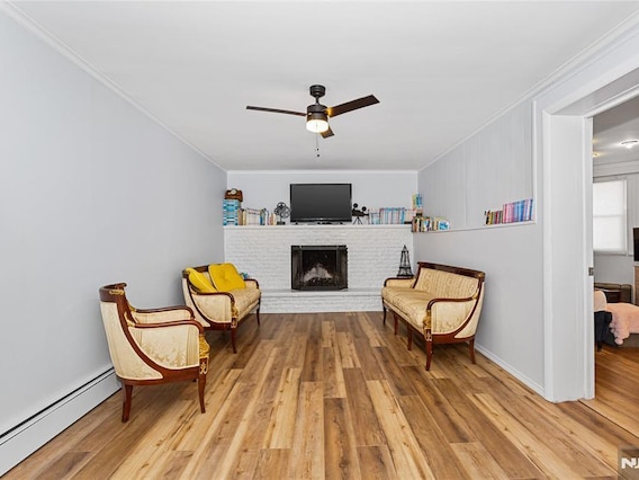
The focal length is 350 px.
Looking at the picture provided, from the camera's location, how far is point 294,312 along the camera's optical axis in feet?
20.4

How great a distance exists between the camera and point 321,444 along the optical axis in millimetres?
2190

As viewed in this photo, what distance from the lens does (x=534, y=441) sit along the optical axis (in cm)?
218

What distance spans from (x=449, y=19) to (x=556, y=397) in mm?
2808

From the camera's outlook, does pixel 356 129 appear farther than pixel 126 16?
Yes

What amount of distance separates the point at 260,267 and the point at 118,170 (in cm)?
370

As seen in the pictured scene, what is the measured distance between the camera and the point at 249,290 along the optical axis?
5.21 m

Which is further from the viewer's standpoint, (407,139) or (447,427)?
(407,139)

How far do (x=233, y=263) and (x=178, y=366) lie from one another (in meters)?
4.02

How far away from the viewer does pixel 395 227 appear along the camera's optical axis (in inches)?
261

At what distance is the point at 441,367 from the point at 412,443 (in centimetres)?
143

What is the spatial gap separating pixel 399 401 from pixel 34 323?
8.31ft

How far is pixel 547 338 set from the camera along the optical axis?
2766mm

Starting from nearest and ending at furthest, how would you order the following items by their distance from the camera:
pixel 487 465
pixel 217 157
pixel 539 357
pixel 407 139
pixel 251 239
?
pixel 487 465
pixel 539 357
pixel 407 139
pixel 217 157
pixel 251 239

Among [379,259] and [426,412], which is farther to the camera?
[379,259]

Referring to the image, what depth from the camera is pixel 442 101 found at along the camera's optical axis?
3269 millimetres

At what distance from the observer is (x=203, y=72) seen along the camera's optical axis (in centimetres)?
270

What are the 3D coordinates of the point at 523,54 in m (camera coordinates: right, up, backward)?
(1.42, 1.29, -2.42)

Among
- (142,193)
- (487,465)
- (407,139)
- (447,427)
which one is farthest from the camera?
(407,139)

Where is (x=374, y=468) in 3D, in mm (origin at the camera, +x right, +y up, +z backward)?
(303, -1259, -1946)

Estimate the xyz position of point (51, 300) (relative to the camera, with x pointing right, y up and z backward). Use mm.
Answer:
(-1735, -390, -2341)

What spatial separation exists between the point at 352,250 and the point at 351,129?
9.56 feet

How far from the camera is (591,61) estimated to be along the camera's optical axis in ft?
7.70
